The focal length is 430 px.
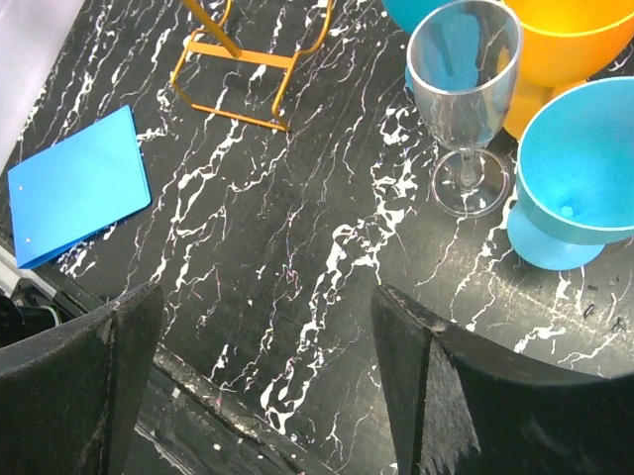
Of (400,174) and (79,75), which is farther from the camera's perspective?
(79,75)

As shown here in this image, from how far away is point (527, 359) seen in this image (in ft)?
0.27

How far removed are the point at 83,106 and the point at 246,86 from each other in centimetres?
27.8

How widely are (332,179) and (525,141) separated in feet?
0.77

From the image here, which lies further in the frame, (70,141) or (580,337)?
(70,141)

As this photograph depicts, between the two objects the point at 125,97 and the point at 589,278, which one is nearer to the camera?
the point at 589,278

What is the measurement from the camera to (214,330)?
1.531ft

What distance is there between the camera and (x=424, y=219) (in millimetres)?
416

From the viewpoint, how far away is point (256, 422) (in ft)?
1.42

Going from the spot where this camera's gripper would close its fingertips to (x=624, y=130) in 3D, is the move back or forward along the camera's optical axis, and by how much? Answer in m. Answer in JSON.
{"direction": "forward", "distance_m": 0.113}

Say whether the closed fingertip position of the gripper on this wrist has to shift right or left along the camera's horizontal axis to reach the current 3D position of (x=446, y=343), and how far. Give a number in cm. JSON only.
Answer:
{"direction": "right", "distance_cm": 4.5}

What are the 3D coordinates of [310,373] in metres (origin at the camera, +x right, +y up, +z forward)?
(-0.007, -0.134, 0.422)

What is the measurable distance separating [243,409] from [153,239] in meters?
0.23

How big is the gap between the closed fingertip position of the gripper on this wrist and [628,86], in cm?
22.2

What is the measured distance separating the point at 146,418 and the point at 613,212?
48.5cm

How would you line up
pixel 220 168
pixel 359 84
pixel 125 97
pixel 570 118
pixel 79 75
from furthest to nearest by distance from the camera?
pixel 79 75, pixel 125 97, pixel 220 168, pixel 359 84, pixel 570 118

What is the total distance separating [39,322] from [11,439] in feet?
1.76

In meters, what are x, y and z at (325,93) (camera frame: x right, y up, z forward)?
(0.009, 0.160, 0.481)

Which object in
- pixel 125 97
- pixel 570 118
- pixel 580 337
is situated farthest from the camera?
pixel 125 97

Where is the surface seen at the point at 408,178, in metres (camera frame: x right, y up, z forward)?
(0.089, 0.058, 0.429)

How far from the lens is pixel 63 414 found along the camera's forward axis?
0.08 m

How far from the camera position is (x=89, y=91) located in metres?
0.62

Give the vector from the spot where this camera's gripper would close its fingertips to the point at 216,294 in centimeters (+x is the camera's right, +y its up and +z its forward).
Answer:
(-9.5, -4.5, 32.7)

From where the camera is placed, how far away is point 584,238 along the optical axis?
248mm

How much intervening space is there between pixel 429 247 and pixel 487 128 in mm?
175

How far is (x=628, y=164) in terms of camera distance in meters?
0.28

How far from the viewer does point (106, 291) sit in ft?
1.74
